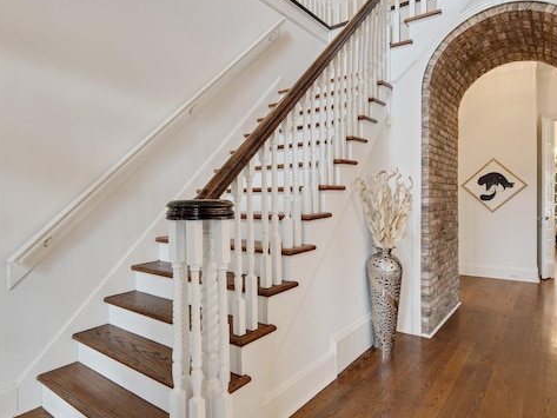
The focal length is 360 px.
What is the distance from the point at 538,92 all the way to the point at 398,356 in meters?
4.85

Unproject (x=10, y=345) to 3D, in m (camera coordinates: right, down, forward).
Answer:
(-1.43, 0.73, 1.78)

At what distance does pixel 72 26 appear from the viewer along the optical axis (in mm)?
1989

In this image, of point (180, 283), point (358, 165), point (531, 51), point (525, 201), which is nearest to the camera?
point (180, 283)

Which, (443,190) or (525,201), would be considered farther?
(525,201)

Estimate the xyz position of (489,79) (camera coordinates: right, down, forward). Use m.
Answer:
(3.04, -1.90, 5.53)

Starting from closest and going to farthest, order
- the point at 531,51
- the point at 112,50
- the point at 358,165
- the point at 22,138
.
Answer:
the point at 22,138 → the point at 112,50 → the point at 358,165 → the point at 531,51

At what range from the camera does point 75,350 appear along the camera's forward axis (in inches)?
80.7

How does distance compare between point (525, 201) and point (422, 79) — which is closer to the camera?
point (422, 79)

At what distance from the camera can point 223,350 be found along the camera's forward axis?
53.5 inches

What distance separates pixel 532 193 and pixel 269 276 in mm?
4948

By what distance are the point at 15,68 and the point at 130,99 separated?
0.68 metres

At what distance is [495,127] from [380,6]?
331 centimetres

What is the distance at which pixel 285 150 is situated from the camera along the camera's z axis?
2069 mm

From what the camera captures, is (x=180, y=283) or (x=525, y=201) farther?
(x=525, y=201)

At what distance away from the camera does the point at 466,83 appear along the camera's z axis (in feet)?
12.8

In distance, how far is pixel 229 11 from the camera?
9.85 ft

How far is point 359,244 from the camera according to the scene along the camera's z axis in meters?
2.78

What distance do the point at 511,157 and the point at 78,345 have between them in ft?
19.2

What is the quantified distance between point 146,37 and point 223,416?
7.74 feet

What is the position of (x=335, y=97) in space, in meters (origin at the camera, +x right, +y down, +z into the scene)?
(0.37, -0.76, 2.46)

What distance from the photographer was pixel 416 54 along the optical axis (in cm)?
316

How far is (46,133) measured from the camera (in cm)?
191
